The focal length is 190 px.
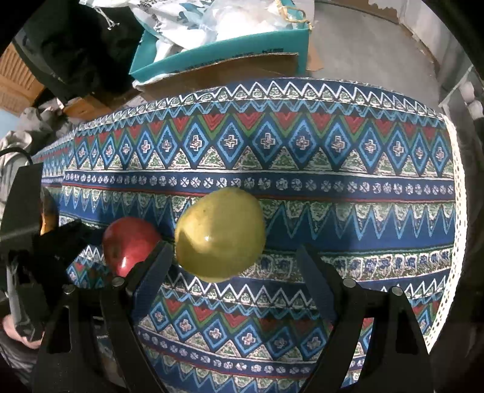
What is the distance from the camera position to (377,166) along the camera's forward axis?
146mm

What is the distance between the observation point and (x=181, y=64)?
10.79 inches

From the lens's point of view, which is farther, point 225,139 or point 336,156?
point 225,139

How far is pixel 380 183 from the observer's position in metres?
0.144

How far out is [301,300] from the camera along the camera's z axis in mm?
153

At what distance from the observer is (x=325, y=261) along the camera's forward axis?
155mm

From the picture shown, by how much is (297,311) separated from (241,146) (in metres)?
0.176

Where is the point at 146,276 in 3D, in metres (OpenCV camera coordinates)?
(-0.043, 0.039, 0.078)

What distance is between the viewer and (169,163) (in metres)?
0.200

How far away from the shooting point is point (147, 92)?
0.347 metres

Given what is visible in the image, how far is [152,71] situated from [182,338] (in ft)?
1.436

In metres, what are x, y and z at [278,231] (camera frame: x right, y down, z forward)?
(0.042, 0.033, 0.171)

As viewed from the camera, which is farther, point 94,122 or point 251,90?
point 94,122

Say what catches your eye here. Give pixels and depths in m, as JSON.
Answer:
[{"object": "pear", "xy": [220, 233], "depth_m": 0.122}, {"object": "apple", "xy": [131, 244], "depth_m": 0.148}]

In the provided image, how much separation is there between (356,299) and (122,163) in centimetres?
27.4

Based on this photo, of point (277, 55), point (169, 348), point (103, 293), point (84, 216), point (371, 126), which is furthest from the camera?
point (277, 55)

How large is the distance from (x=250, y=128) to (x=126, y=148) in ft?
0.539

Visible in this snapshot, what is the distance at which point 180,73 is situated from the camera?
11.53 inches
